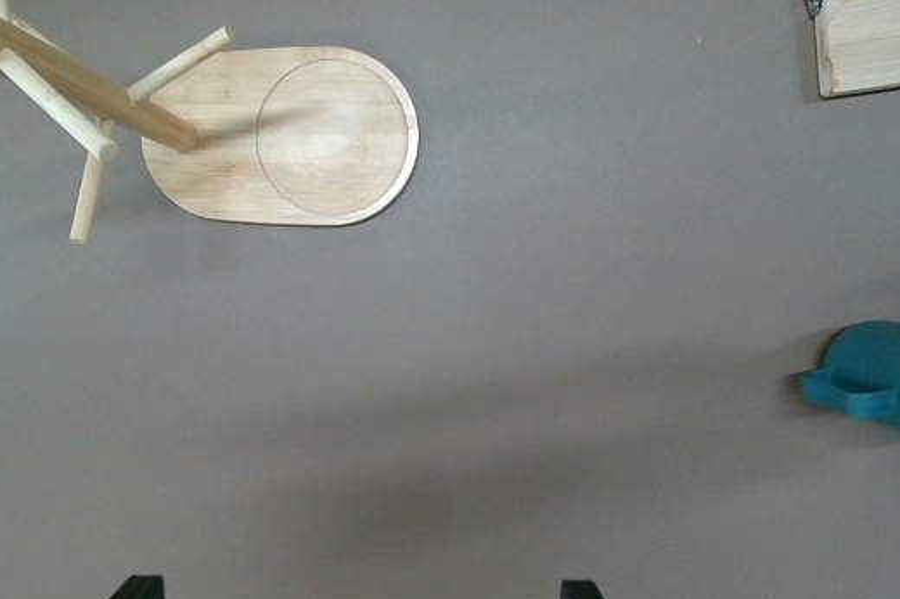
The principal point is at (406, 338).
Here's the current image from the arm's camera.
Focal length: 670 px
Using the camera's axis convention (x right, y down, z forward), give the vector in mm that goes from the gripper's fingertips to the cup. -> [336, -30, 286]
